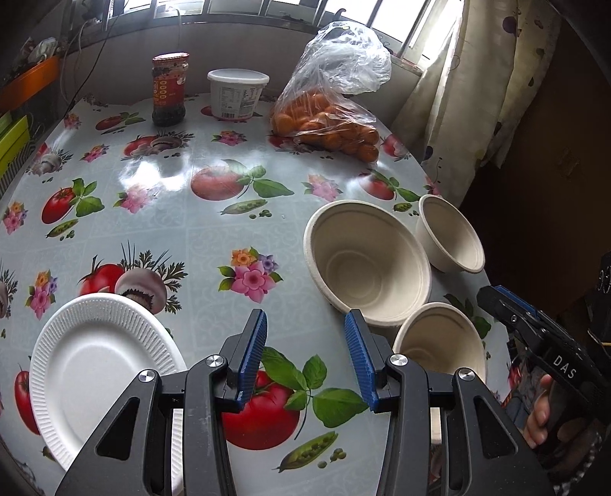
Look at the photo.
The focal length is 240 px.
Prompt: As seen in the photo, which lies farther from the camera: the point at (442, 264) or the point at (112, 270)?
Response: point at (442, 264)

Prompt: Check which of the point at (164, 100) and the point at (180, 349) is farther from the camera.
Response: point at (164, 100)

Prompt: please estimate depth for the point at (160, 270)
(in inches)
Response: 7.4

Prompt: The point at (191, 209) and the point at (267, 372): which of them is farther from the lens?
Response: point at (191, 209)

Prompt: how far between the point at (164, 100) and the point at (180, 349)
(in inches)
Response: 15.1

